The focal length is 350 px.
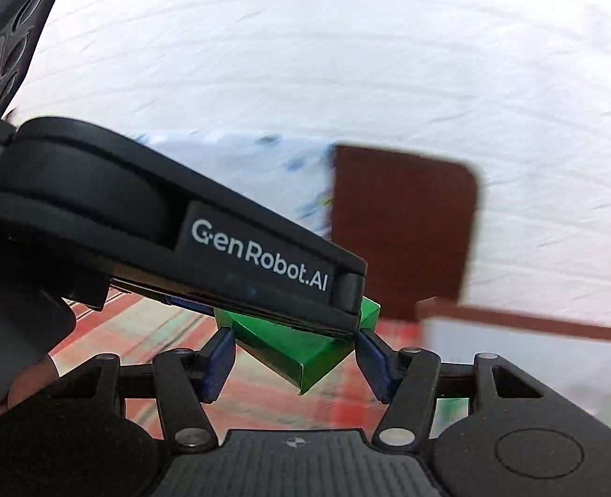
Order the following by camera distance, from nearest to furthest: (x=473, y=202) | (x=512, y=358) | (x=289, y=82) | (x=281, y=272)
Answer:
1. (x=281, y=272)
2. (x=512, y=358)
3. (x=473, y=202)
4. (x=289, y=82)

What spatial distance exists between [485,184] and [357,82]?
0.768 feet

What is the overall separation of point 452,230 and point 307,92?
286 mm

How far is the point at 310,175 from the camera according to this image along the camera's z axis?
482 millimetres

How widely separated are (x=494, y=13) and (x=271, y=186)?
44.1 cm

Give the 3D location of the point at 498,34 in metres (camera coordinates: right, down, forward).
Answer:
(0.285, -0.314, 0.382)

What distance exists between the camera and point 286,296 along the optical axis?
78 millimetres

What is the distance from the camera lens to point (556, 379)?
268 millimetres

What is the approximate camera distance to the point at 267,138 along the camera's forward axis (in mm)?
488

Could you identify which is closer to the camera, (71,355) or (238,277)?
(238,277)

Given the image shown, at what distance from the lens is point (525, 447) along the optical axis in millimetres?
46

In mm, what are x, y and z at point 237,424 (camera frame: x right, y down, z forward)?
(-60, 155, 275)

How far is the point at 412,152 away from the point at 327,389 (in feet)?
1.052

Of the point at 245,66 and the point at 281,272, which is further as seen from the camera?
the point at 245,66

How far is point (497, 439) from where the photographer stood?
5.0 centimetres

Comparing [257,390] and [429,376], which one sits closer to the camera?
[429,376]

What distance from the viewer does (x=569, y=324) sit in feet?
0.840

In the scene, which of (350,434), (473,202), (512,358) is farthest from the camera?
(473,202)

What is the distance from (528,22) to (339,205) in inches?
16.67

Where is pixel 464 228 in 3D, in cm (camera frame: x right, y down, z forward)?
(22.0, -2.7, 44.5)

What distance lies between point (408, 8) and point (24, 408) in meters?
0.569

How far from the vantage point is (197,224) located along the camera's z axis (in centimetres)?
6.3

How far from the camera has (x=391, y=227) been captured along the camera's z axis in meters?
0.470
